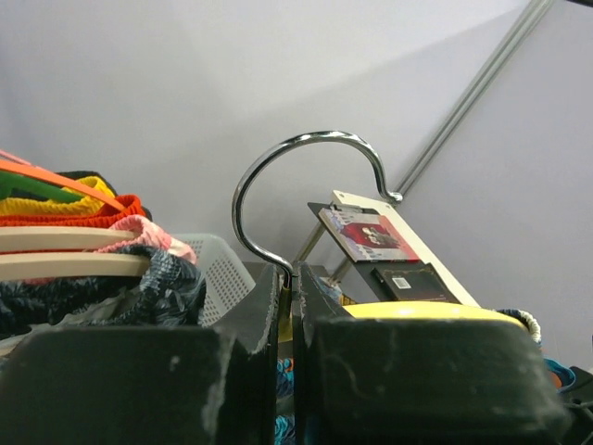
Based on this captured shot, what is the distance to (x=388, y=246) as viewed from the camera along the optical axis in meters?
0.708

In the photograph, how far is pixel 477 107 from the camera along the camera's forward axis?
943 mm

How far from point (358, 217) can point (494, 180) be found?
406mm

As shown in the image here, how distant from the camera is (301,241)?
1092 millimetres

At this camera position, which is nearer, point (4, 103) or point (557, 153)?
point (4, 103)

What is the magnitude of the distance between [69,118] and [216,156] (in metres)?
0.276

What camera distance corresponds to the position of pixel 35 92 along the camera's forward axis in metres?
0.575

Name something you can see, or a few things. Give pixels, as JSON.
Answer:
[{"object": "metal hook", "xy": [306, 140]}]

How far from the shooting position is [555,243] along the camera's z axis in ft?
2.542

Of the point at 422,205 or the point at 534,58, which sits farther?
the point at 422,205

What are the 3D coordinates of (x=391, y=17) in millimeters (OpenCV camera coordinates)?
(191, -421, 732)

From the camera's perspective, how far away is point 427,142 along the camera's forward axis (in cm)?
102.5

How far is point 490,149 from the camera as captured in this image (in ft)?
2.979

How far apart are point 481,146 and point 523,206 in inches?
7.50

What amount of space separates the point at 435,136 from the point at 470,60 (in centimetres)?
20.7

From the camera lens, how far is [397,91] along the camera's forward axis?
0.865m

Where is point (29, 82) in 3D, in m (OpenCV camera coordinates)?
(-0.421, -0.222, 0.564)

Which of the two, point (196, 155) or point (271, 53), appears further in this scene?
point (196, 155)
